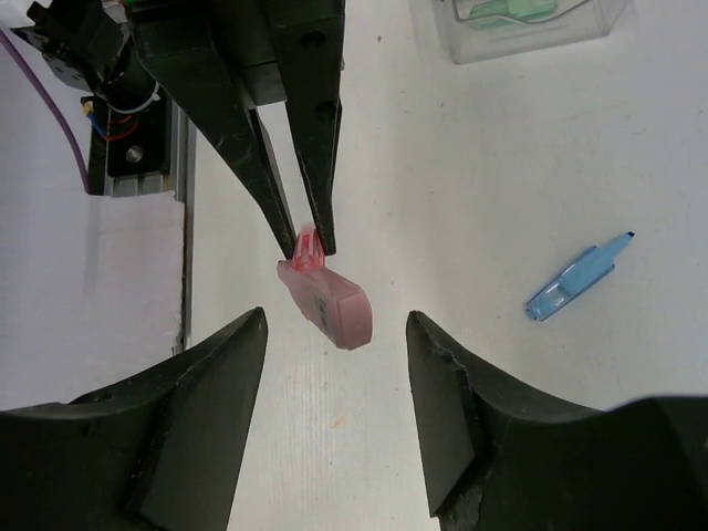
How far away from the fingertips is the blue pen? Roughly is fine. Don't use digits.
Thirty-one centimetres
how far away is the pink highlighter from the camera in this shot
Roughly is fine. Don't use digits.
Fourteen centimetres
